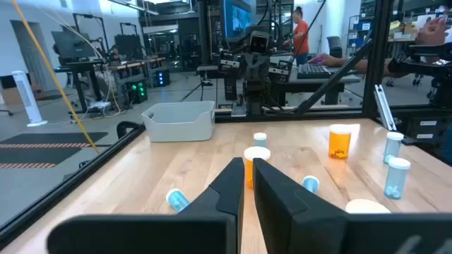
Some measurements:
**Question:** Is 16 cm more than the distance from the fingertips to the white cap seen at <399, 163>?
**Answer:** no

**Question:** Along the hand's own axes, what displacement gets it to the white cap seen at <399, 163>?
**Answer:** 24.5 cm to the right, then 10.8 cm down, then 20.5 cm forward

